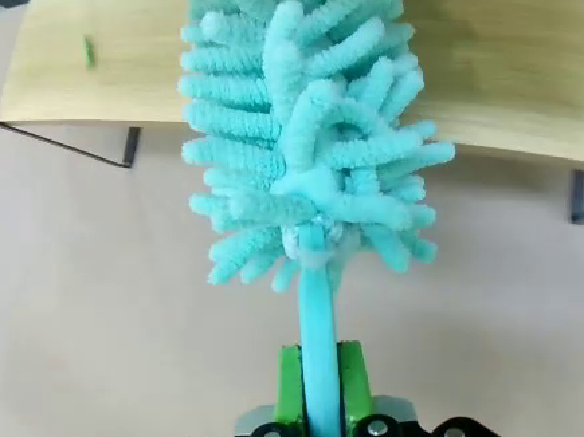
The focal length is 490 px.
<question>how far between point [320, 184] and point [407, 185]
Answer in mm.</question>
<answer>27</answer>
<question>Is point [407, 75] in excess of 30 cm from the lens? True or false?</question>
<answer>false</answer>
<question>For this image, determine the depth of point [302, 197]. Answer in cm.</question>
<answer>11.7</answer>
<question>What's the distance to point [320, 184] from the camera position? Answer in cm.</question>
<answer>11.5</answer>
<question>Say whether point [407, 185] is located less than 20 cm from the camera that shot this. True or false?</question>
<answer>true</answer>
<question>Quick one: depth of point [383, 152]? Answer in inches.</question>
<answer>4.6</answer>
